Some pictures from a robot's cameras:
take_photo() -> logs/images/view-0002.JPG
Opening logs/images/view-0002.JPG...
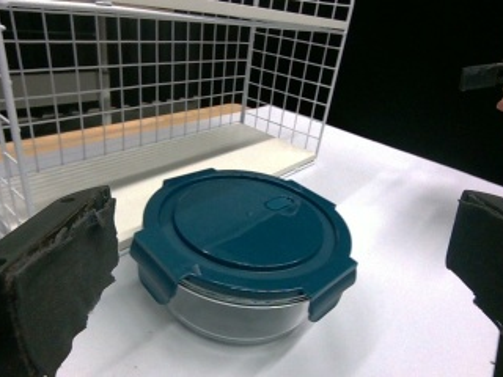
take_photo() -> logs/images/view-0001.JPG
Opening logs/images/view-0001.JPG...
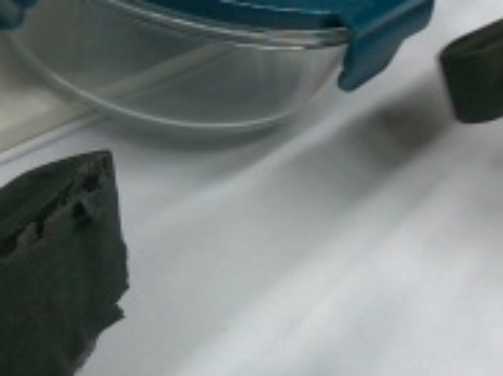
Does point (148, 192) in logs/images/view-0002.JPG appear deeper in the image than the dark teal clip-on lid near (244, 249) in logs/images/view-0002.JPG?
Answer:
Yep
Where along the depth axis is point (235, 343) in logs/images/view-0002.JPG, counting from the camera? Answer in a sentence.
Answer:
I'd say 8.8 inches.
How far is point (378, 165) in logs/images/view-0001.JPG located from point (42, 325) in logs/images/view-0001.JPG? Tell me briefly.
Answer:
7.1 inches or so.
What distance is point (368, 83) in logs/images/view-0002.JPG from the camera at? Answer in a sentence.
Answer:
It's about 32.4 inches away.
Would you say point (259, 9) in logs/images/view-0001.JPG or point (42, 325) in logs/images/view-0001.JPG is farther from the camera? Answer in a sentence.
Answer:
It would be point (259, 9) in logs/images/view-0001.JPG.
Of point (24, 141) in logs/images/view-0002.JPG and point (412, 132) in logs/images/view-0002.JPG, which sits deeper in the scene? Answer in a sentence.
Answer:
The more distant is point (412, 132) in logs/images/view-0002.JPG.
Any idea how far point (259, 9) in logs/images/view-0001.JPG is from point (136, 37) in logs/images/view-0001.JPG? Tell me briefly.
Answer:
Around 1.3 inches.
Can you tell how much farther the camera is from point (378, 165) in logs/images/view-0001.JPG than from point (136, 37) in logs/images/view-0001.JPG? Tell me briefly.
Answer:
Estimated 3.0 inches.
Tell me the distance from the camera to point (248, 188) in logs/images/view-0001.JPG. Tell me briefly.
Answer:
Around 8.5 inches.
